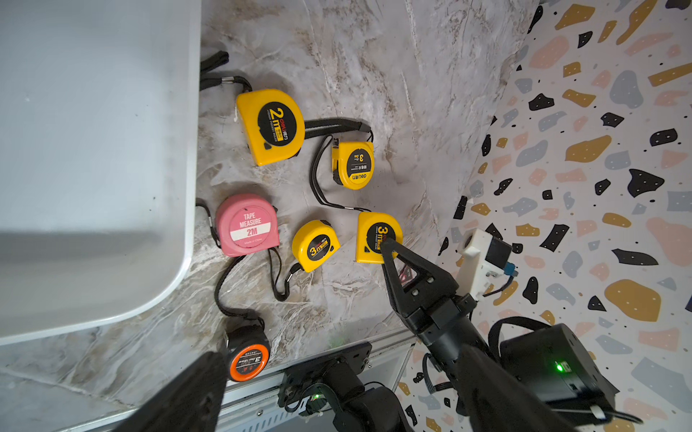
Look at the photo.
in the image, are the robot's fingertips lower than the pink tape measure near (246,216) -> yes
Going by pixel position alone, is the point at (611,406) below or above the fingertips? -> below
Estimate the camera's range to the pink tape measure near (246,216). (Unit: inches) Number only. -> 9.4
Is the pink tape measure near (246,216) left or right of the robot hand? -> left
